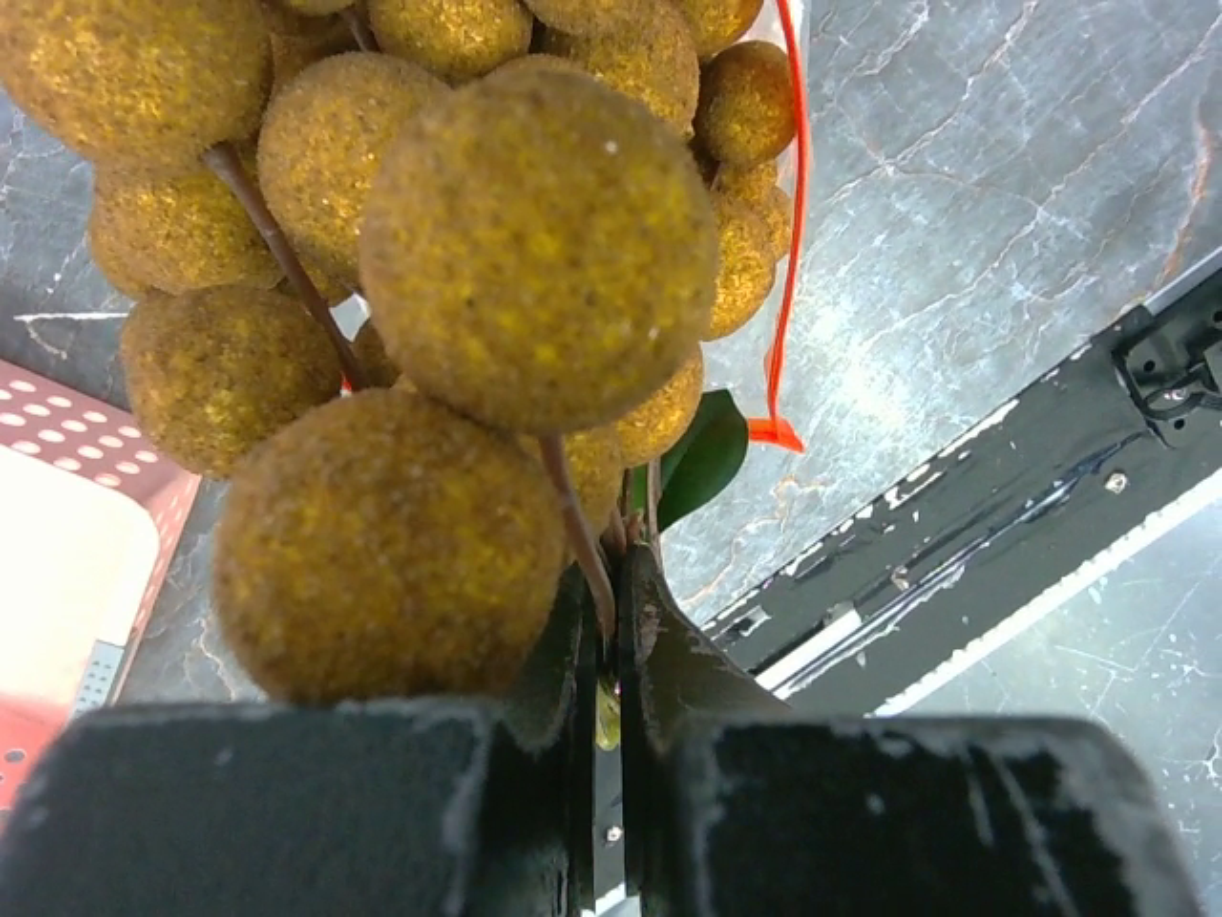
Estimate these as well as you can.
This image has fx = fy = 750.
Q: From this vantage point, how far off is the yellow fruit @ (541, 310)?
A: 2.1 in.
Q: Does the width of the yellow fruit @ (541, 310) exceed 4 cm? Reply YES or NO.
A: NO
